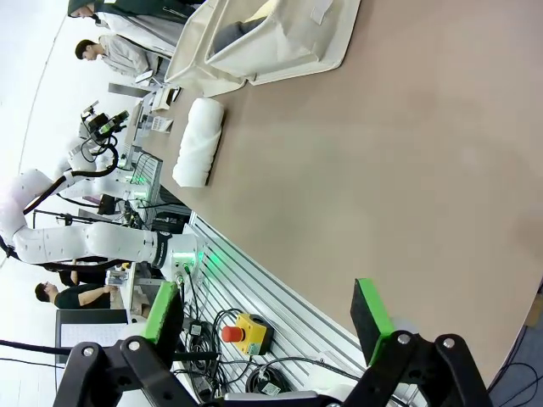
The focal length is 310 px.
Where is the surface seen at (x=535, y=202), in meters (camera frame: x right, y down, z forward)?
(0.216, -0.006, 0.186)

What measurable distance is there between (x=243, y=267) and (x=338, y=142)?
1.678 ft

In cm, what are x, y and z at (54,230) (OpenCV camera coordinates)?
(-68.1, 6.4, 79.2)

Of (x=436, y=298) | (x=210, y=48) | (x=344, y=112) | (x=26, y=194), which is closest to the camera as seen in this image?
(x=436, y=298)

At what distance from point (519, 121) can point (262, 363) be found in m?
0.687

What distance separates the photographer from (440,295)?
246mm

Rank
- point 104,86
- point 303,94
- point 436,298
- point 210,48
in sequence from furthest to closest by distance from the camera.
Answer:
1. point 104,86
2. point 210,48
3. point 303,94
4. point 436,298

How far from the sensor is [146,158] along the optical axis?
2.451 m

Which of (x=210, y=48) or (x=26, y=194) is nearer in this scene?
(x=210, y=48)

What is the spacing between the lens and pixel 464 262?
23.4cm

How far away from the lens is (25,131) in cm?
376.5

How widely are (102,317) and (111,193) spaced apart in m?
1.079

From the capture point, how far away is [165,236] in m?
1.009

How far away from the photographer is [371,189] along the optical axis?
33.7 centimetres

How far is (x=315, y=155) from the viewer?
0.425 metres

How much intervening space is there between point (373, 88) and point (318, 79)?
0.119 m

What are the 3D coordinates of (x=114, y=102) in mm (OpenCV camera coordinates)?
(-2710, -1839, 4565)

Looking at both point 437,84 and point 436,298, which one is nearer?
point 436,298

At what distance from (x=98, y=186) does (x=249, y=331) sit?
184.4 cm

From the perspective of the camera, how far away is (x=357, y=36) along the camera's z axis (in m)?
0.387

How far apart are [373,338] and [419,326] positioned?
0.640 feet

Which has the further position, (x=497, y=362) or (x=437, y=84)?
(x=437, y=84)

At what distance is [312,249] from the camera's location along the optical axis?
398mm
